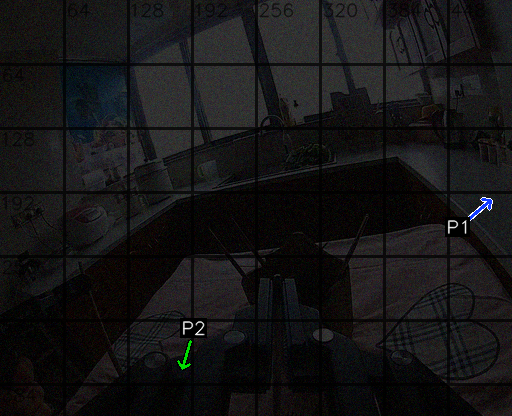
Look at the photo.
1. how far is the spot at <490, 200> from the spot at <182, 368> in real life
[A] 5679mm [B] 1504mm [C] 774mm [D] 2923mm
C
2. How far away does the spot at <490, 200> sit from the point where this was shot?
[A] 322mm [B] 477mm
B
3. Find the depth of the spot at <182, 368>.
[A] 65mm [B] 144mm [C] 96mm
A
